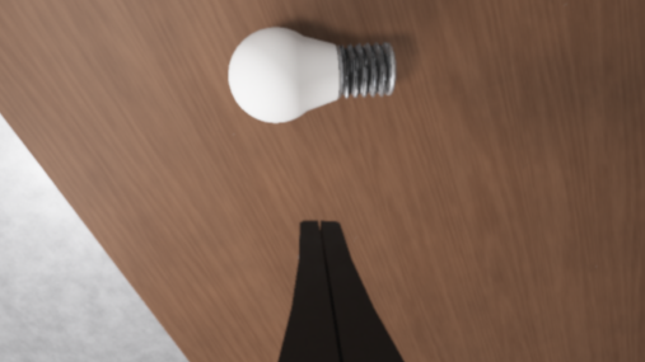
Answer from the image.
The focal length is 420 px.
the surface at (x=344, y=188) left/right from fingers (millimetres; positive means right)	27
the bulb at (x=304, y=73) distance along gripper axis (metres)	0.087
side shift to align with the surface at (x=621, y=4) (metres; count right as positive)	0.161
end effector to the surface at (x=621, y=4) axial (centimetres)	12.9
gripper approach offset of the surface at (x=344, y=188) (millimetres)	125
